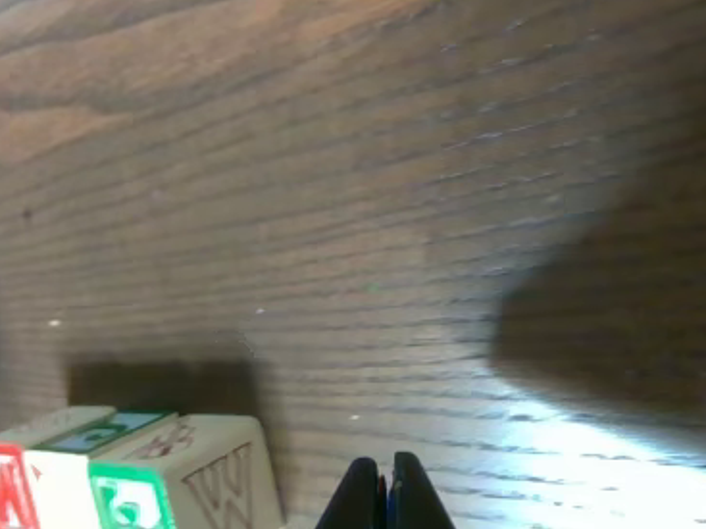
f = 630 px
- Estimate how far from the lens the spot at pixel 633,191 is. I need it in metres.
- The spot at pixel 633,191 sits about 0.094 metres away.
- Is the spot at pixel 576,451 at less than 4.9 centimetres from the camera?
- nope
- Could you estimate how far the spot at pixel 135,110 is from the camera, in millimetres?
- I'd say 159 millimetres.
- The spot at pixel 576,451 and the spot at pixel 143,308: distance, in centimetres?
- Estimated: 11.8 centimetres.
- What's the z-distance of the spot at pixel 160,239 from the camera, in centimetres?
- 16.2 centimetres from the camera.
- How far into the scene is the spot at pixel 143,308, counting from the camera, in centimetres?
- 17.1 centimetres, roughly.
